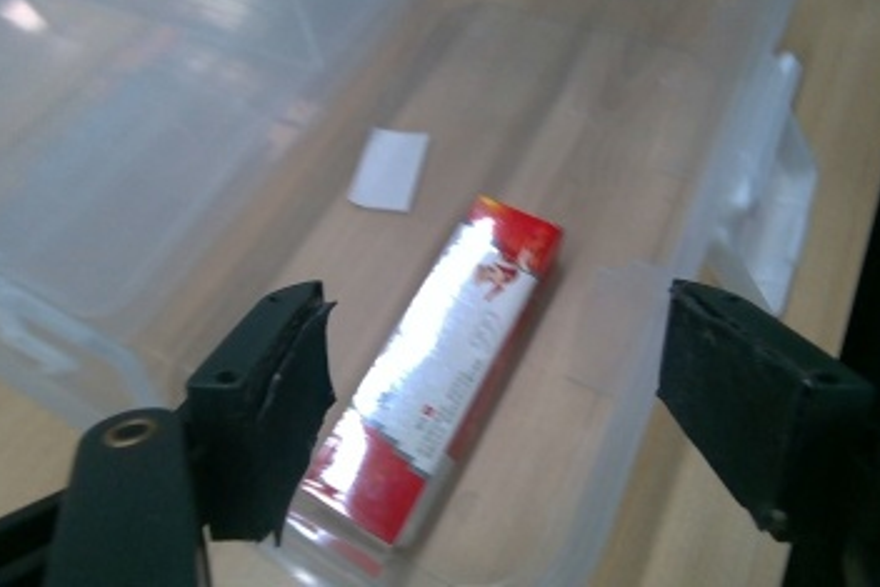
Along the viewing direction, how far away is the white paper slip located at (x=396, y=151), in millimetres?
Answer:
300 millimetres
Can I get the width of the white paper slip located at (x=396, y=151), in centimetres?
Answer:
3.2 centimetres
